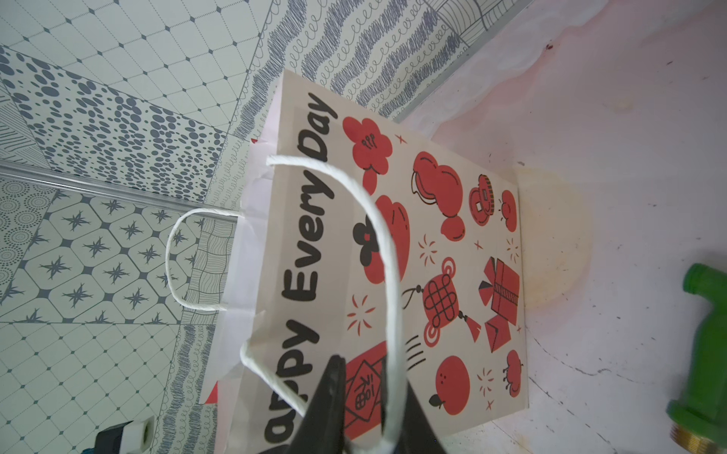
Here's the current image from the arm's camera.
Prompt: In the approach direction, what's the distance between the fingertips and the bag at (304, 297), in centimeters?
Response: about 3.6 centimeters

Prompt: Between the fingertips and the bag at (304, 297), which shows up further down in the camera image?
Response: the fingertips

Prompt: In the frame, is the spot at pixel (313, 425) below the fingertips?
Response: yes

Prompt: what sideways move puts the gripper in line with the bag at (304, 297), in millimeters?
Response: 29 millimeters to the left

